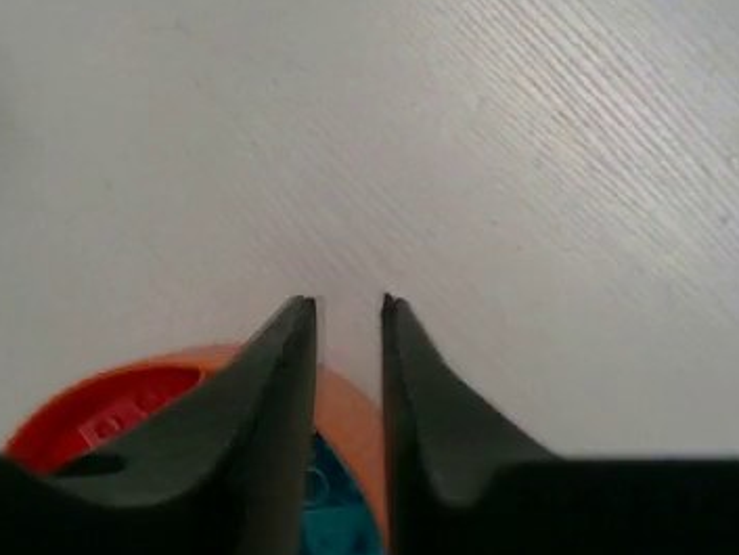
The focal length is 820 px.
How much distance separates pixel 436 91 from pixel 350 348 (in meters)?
0.115

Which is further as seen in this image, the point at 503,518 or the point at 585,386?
the point at 585,386

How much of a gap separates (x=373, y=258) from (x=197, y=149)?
9.3 cm

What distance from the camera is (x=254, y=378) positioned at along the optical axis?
0.104 m

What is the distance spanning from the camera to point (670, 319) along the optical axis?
328mm

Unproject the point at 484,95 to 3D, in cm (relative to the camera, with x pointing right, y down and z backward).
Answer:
(4.8, -7.6, -33.9)

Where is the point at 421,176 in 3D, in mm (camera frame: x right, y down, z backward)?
(22, -43, -346)

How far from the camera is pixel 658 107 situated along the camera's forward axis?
12.85 inches

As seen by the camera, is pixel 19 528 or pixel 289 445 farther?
pixel 289 445

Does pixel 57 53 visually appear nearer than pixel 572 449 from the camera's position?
No

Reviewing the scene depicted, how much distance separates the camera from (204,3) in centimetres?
36.1

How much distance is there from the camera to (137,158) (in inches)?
14.55

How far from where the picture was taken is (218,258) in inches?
14.32

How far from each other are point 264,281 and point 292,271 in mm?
13

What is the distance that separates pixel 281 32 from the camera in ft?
1.165

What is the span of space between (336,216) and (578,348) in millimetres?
115

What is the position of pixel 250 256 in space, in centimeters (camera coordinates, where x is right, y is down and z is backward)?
(-5.2, -1.0, -36.1)

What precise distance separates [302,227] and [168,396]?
9.9 cm

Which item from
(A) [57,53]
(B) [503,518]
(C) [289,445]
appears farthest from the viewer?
(A) [57,53]

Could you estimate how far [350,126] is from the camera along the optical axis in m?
0.351

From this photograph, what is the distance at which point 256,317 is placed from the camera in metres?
0.361

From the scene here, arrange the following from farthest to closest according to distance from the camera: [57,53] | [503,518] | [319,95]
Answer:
1. [57,53]
2. [319,95]
3. [503,518]

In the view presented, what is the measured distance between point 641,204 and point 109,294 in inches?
9.26
